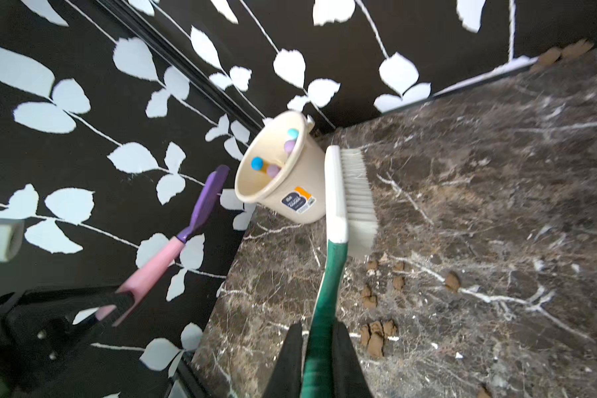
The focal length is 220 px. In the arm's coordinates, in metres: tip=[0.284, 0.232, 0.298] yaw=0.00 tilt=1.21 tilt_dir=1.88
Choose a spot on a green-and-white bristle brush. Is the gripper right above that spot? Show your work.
Green-and-white bristle brush: at (352, 223)
Going straight down, the gripper lands at: (316, 331)
Gap right in the picture ≈ 0.019 m
Gap up in the picture ≈ 0.046 m
Picture right, in the arm's axes = (cos(yaw), sin(yaw)) = (cos(0.00), sin(0.00)) = (1.000, 0.000)
Picture up, in the arm's axes = (-sin(yaw), cos(yaw)) = (0.000, 1.000)
Move = gap right · picture right + gap up · picture up = 0.019 · (1.000, 0.000) + 0.046 · (0.000, 1.000) = (0.019, 0.046) m
Goal = tip + move = (0.284, 0.232) + (0.019, 0.046) = (0.303, 0.278) m
Length of the move = √(0.019² + 0.046²) = 0.050 m
Lined up (within 0.02 m)? 0.050 ≥ 0.02, so no
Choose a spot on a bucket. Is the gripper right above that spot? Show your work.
Bucket: at (293, 194)
Going straight down, the gripper lands at: (316, 331)
Gap right in the picture ≈ -0.191 m
Gap up in the picture ≈ 0.270 m
Picture right, in the arm's axes = (cos(yaw), sin(yaw)) = (cos(0.00), sin(0.00)) = (1.000, 0.000)
Picture up, in the arm's axes = (-sin(yaw), cos(yaw)) = (0.000, 1.000)
Move = gap right · picture right + gap up · picture up = -0.191 · (1.000, 0.000) + 0.270 · (0.000, 1.000) = (-0.191, 0.270) m
Goal = tip + move = (0.284, 0.232) + (-0.191, 0.270) = (0.093, 0.502) m
Length of the move = √((-0.191)² + 0.270²) = 0.331 m
Lined up (within 0.02 m)? 0.331 ≥ 0.02, so no
